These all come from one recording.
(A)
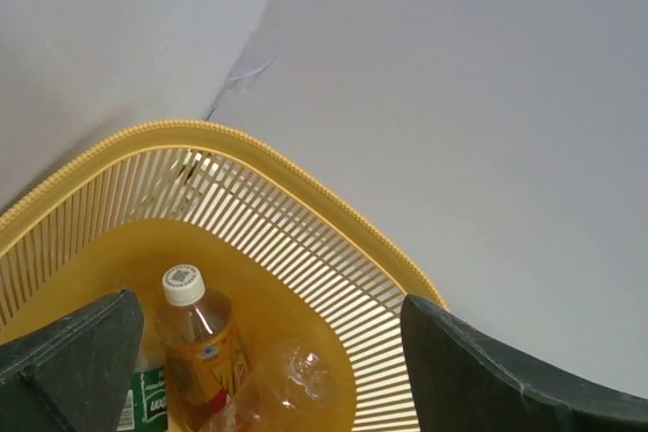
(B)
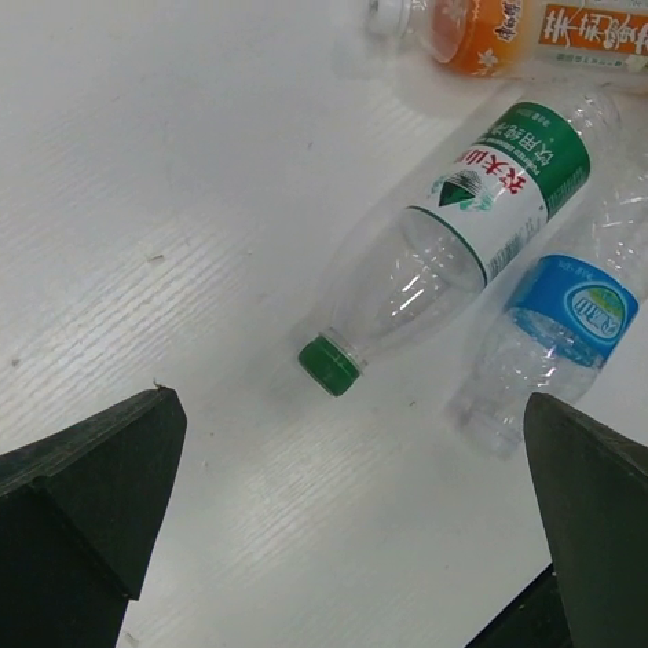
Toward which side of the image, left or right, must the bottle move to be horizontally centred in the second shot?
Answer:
left
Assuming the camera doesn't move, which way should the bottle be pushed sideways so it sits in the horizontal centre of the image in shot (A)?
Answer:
right
